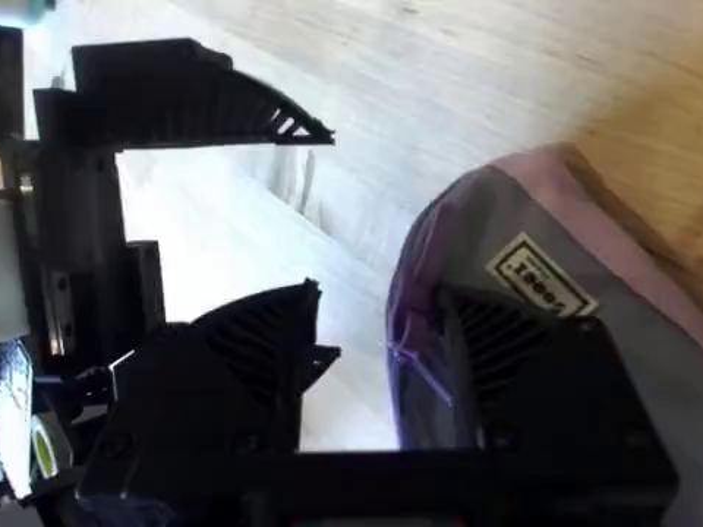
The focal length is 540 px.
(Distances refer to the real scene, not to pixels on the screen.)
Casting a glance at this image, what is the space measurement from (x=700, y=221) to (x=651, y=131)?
42 millimetres

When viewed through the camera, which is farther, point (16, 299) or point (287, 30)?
point (287, 30)

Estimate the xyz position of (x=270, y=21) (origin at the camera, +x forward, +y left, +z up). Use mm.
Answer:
(380, 57, 172)

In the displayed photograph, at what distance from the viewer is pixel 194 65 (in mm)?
214

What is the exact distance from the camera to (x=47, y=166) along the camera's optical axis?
0.213 meters

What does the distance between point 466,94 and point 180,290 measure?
35.6cm

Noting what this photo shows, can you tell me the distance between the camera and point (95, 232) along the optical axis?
0.232 metres

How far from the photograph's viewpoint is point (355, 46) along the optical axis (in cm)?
32.7

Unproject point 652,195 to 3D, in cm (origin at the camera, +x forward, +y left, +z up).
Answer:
(22.0, -12.6, 2.9)

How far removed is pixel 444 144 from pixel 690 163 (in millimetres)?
120

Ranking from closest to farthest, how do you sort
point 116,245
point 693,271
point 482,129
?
point 693,271
point 116,245
point 482,129

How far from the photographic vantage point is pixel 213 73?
21.6 centimetres

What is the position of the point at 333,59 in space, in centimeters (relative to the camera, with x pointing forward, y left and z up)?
(34.1, 1.2, 13.1)

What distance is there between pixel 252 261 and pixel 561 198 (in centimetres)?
27.8

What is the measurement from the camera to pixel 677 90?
0.208 meters

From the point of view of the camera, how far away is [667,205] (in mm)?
217

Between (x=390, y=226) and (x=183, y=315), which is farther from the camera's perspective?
(x=183, y=315)

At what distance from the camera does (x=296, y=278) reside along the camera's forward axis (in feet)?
1.305

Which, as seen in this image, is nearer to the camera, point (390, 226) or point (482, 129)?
point (482, 129)

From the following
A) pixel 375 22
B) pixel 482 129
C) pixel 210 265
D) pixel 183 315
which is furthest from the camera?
pixel 183 315

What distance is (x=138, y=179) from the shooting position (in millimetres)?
560

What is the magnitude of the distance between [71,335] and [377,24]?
0.760ft

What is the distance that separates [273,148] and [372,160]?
0.100 meters
